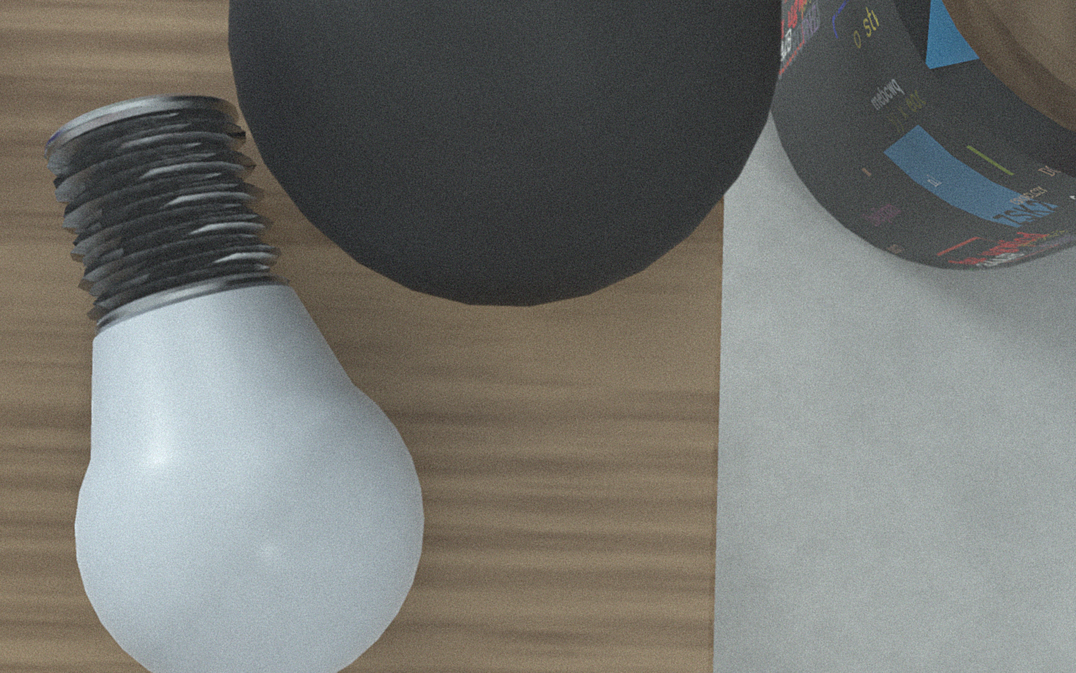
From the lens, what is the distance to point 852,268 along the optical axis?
0.870 feet

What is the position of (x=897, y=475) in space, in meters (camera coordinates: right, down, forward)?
(0.076, 0.030, 0.262)

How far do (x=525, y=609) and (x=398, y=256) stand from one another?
6.5 cm

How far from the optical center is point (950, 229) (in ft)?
0.744

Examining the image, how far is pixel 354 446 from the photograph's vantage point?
14.6 cm

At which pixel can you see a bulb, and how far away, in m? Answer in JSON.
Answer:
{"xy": [219, 415], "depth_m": 0.142}

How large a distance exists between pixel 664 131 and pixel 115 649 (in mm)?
111

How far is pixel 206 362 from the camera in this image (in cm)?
14.4

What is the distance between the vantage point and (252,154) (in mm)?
184

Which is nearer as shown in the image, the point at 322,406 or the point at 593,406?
the point at 322,406

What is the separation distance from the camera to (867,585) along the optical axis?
0.852 feet

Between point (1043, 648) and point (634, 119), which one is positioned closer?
point (634, 119)

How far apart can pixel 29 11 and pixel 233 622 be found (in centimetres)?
10.2

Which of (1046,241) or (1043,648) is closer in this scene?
(1046,241)

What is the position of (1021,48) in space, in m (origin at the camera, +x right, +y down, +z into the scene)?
(0.064, -0.038, 0.163)

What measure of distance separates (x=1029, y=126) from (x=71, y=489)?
14.8 cm

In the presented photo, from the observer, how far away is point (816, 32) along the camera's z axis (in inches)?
8.67

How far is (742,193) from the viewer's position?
0.266m
